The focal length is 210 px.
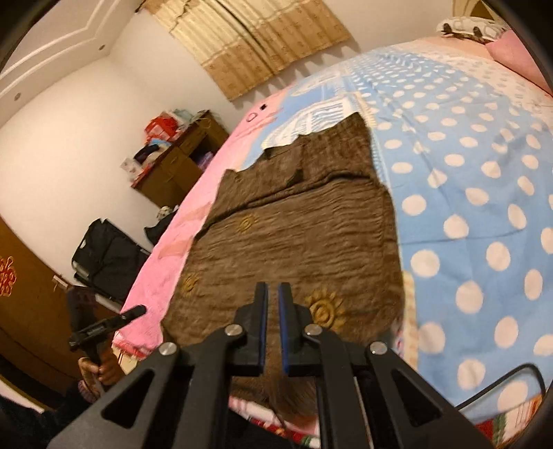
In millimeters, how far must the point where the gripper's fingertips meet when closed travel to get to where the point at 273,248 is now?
181

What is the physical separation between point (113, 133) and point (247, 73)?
5.243ft

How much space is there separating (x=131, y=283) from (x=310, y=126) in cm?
178.0

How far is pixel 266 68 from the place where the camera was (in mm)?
1644

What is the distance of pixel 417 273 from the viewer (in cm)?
16.8

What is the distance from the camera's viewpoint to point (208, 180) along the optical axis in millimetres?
723

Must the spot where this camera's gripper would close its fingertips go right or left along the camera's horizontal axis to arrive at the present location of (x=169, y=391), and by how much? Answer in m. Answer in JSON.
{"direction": "left", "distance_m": 0.034}

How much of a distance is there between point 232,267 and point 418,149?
354 millimetres

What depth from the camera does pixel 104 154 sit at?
1.553 meters

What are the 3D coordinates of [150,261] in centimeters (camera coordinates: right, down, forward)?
(-39.1, 8.1, 60.5)

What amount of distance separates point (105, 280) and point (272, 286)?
1.776 meters

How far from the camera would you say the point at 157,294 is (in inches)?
17.75

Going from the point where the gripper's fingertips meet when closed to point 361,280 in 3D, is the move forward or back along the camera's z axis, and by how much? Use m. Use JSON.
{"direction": "forward", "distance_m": 0.072}

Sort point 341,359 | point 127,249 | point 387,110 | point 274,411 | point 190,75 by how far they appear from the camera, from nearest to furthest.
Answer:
1. point 341,359
2. point 274,411
3. point 387,110
4. point 127,249
5. point 190,75

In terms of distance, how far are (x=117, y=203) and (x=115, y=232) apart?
37.9cm

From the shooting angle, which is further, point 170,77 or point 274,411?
point 170,77

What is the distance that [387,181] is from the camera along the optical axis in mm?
250

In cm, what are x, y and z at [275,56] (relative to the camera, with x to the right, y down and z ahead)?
(5.0, -176.8, 151.7)

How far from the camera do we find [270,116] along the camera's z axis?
83.7cm

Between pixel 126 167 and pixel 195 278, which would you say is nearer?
pixel 195 278

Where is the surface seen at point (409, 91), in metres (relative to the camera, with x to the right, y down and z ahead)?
(0.335, -0.350, 0.337)

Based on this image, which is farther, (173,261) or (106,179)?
(106,179)

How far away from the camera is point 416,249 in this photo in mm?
181

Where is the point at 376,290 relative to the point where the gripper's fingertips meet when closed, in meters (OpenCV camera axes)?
(0.104, 0.017, 0.056)

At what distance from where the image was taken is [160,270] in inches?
20.16

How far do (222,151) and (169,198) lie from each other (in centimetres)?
128.0

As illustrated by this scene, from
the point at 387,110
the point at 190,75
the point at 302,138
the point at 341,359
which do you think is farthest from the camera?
the point at 190,75
